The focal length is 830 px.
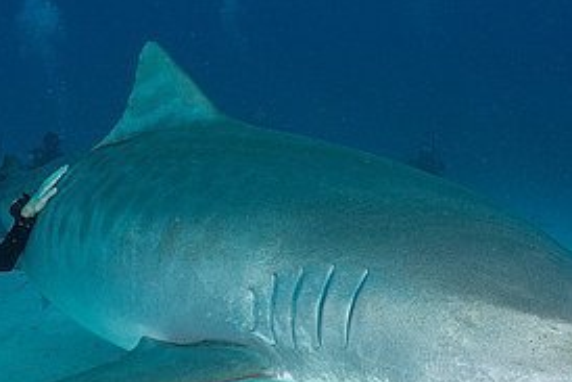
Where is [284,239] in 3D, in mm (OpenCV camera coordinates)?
(-8, 227, 3909)

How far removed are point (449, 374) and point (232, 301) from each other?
1.16 meters

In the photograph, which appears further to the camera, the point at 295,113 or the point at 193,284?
the point at 295,113

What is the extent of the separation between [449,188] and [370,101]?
5193 centimetres

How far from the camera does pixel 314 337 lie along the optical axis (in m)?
3.71

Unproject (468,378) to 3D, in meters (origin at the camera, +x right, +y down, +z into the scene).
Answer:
(0.70, 0.73, 3.25)

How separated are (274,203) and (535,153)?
96.5 feet

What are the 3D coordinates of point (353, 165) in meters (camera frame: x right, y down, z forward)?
(0.34, -0.12, 4.33)

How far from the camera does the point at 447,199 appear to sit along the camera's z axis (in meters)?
3.98

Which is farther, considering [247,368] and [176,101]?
[176,101]

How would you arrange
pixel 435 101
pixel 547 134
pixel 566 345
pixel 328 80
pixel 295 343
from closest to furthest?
pixel 566 345 → pixel 295 343 → pixel 547 134 → pixel 435 101 → pixel 328 80

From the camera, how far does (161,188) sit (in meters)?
4.68

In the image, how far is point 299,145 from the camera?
4667mm

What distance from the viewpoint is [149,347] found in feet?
13.9

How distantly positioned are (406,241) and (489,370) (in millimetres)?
664

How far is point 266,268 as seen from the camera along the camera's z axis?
12.8 ft

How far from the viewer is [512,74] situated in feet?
264

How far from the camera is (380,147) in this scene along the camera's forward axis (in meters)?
31.5

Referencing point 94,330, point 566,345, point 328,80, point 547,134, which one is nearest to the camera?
point 566,345

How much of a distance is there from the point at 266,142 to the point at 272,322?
124 centimetres

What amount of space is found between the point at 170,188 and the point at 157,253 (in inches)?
16.3

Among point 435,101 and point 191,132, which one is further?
point 435,101

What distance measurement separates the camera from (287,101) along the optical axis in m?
61.5
